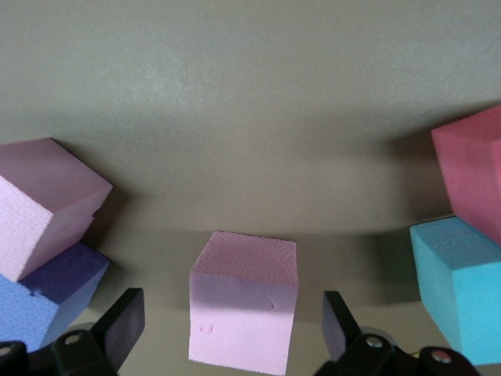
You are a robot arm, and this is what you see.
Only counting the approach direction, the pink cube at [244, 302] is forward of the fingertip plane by 0.6 centimetres.
